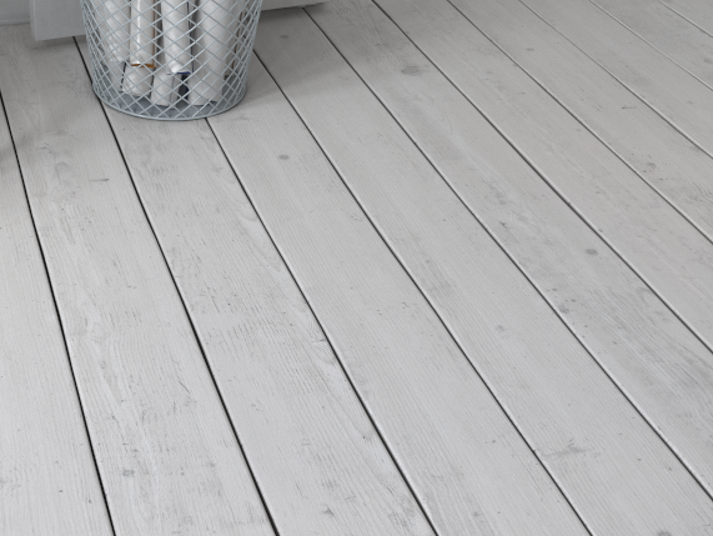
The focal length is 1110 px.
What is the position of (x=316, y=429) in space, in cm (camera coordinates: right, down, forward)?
(-5, 20, 137)

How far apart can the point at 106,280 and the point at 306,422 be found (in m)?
0.39

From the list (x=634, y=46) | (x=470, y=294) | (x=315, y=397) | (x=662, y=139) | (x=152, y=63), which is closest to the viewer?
(x=315, y=397)

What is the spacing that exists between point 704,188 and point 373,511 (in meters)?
1.01

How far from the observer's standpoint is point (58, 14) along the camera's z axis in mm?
2115

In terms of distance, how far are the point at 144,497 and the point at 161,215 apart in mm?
587

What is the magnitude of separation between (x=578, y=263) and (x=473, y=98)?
550 millimetres

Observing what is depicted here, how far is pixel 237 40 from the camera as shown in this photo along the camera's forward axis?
6.36ft

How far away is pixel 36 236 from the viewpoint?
1663 millimetres

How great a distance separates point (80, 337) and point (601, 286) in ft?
2.54

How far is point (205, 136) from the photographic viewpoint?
1938mm

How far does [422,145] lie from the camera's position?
6.54 ft

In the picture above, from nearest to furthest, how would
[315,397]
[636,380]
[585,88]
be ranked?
[315,397] < [636,380] < [585,88]

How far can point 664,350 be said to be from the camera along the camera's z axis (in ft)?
5.20

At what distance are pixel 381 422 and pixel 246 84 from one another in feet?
3.09

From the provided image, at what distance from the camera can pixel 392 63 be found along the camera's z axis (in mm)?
2266

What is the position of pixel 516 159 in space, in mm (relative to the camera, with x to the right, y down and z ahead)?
(282, -193, 1992)

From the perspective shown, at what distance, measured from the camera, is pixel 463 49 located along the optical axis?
2355 millimetres

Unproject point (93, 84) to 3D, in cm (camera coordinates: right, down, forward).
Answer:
(-49, -34, 204)

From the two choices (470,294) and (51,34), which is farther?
(51,34)

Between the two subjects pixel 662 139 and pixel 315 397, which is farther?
pixel 662 139

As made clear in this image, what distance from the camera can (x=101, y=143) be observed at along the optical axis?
6.16 ft

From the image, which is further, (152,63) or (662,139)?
(662,139)
